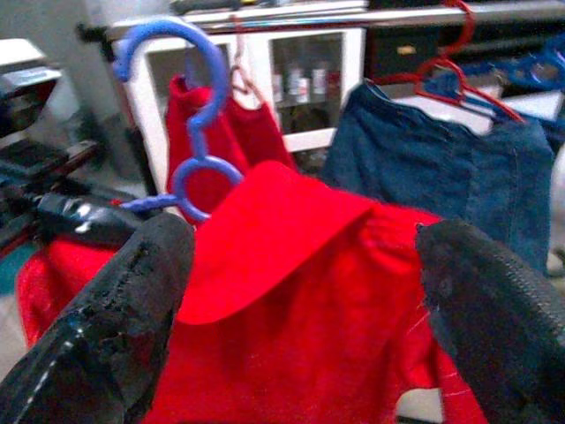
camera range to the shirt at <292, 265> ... 17.6 cm
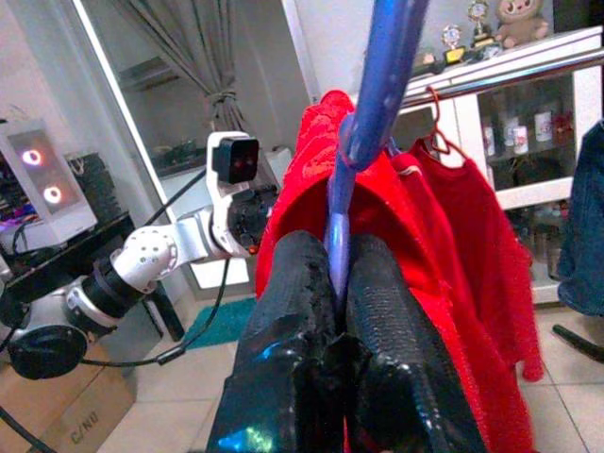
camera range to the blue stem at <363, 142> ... 6.5 cm
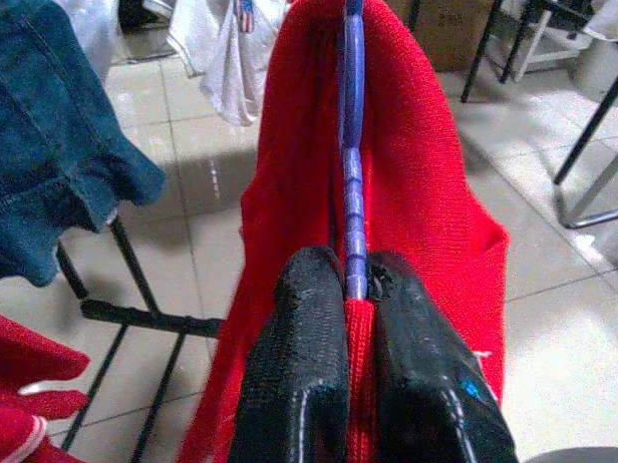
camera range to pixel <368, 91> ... 11.5 cm
